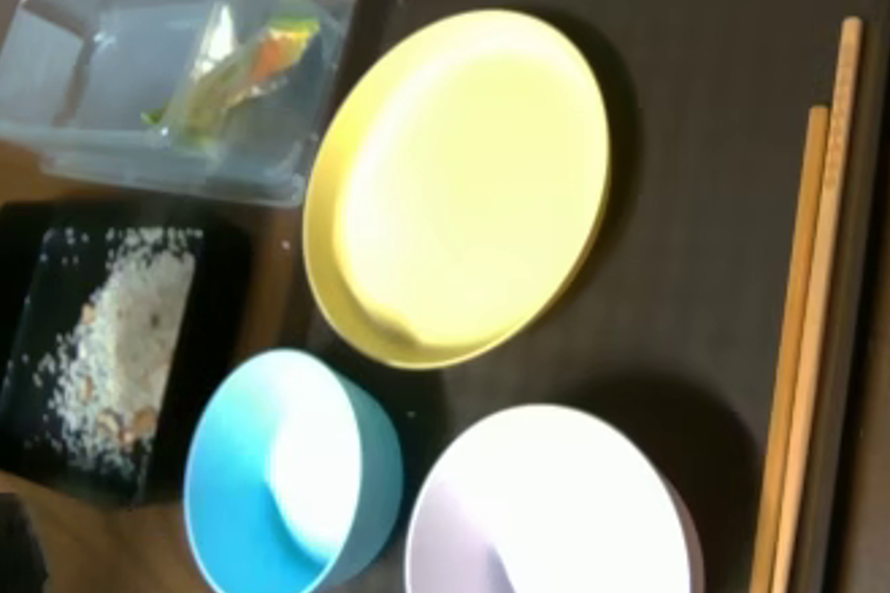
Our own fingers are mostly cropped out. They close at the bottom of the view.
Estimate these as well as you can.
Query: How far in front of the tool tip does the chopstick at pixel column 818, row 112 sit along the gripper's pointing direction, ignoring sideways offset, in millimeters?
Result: 267 millimeters.
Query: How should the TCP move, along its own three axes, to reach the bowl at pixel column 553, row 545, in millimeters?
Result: Right 38 millimeters, down 191 millimeters and forward 205 millimeters.
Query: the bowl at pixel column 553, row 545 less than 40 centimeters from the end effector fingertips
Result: Yes.
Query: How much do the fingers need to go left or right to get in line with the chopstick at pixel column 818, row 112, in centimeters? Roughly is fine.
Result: Right 14 centimeters.
